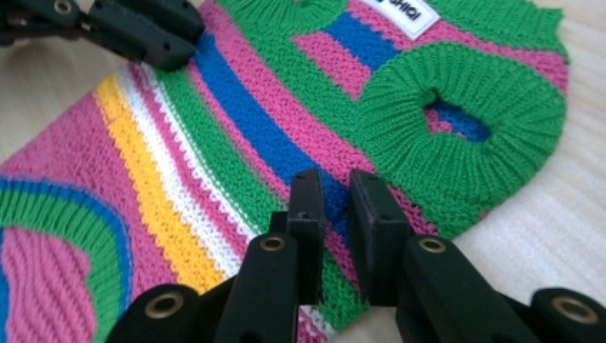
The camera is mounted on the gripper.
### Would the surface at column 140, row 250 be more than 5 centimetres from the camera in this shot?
yes

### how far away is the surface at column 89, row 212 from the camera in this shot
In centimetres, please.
13.7 centimetres

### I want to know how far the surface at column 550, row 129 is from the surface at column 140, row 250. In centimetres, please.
13.9 centimetres

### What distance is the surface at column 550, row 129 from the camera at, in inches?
3.8 inches

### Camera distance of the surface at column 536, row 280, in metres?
0.095 metres

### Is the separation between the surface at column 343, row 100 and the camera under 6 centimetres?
no

